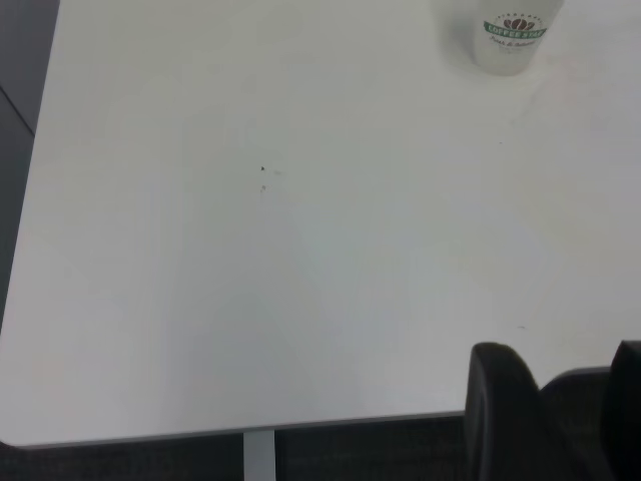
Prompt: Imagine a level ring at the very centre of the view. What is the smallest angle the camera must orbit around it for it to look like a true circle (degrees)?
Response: 28°

